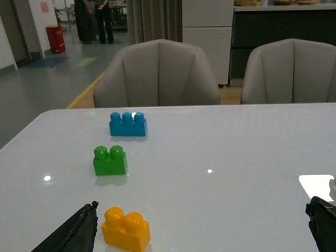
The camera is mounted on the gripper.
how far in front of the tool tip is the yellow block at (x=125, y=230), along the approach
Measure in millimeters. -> The yellow block at (x=125, y=230): 182 mm.
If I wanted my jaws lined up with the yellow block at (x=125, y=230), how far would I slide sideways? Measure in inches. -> Looks like 2.9 in left.
